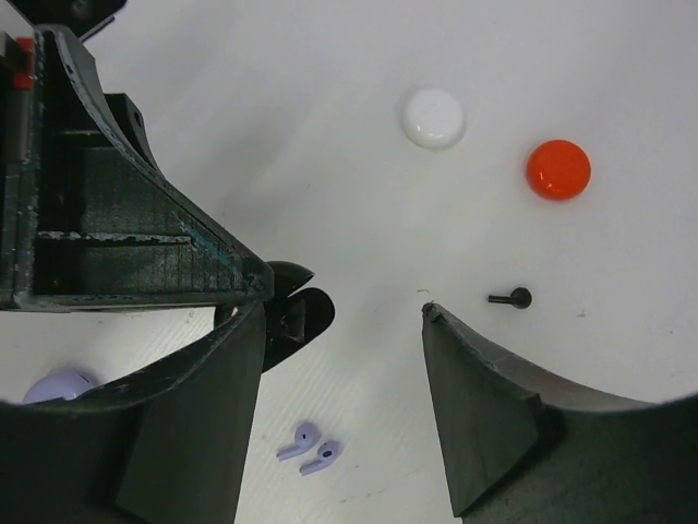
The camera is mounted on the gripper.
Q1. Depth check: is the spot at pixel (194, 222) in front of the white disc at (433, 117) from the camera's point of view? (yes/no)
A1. yes

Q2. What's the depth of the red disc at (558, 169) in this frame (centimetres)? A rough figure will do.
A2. Depth: 33 centimetres.

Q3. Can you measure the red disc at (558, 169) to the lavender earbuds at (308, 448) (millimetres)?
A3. About 281 millimetres.

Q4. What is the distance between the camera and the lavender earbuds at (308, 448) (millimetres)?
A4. Its depth is about 299 millimetres.

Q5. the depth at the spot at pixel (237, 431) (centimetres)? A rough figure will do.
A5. About 11 centimetres from the camera.

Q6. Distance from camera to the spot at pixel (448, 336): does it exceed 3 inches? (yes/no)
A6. yes

